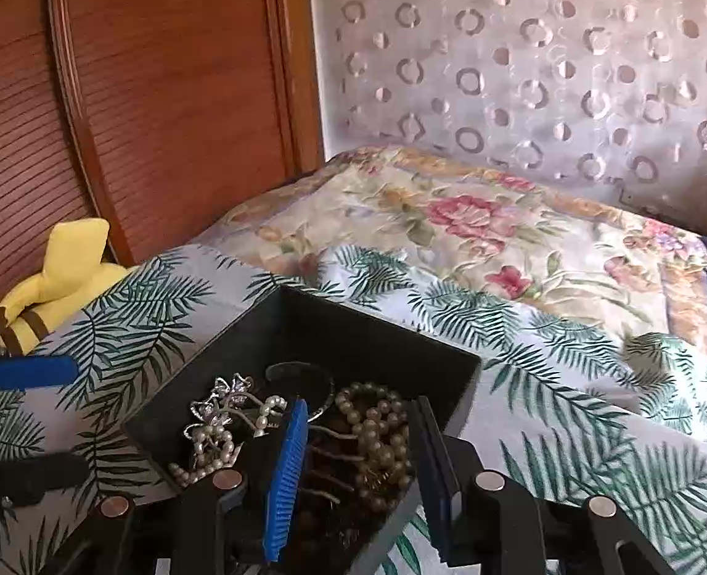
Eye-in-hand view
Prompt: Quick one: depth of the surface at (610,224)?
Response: 94.2 cm

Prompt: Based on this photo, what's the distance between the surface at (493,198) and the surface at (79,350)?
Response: 111.1 cm

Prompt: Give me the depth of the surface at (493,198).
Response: 109.3 cm

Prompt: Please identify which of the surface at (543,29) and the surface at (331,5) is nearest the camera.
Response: the surface at (543,29)

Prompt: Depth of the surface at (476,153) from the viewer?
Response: 185.4 cm

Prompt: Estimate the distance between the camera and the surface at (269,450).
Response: 8.8 cm

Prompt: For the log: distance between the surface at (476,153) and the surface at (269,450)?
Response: 203.4 cm

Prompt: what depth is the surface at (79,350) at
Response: 27.7 cm

